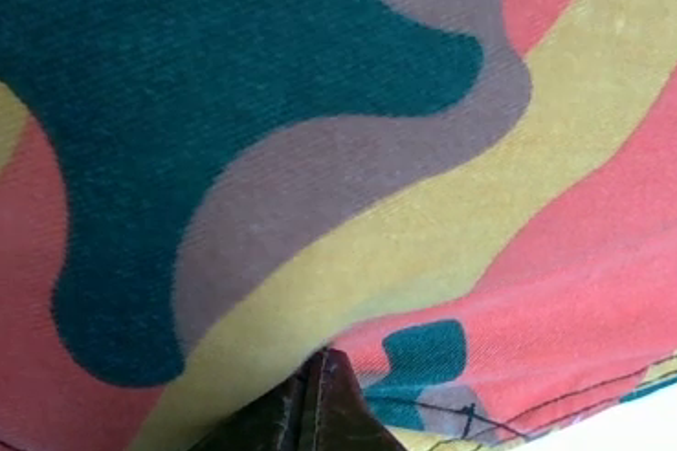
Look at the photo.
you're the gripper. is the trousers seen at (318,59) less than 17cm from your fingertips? yes
